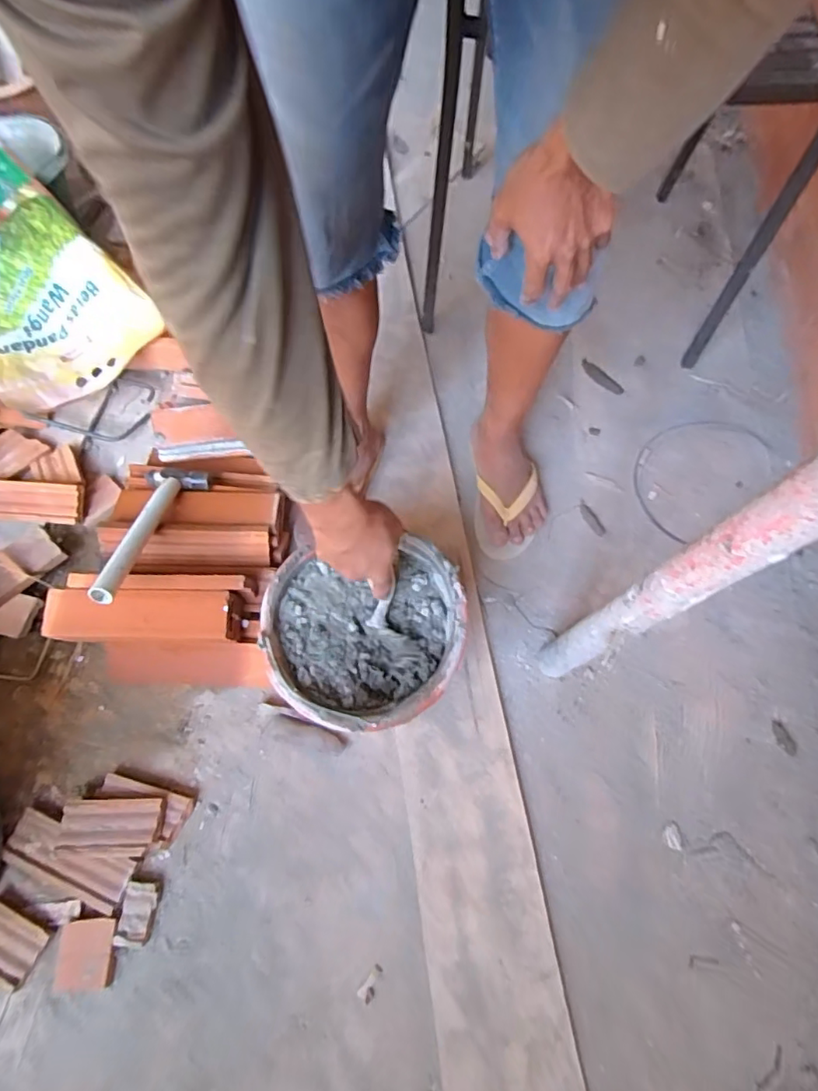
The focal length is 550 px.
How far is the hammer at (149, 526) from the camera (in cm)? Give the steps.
Edges: (198, 472), (90, 600)
Physical span across the view ≈ 21.9 cm
Span in pixels = √((198 - 90)² + (600 - 472)²) = 167 px
Depth = focal length · physical span / span in pixels = 550 · 21.9 / 167 = 72.1 cm
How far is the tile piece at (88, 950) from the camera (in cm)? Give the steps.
Edges: (83, 919), (83, 992)
Physical span across the view ≈ 8.4 cm
Span in pixels = 992 - 919 = 73 px
Depth = focal length · physical span / span in pixels = 550 · 8.4 / 73 = 63.3 cm
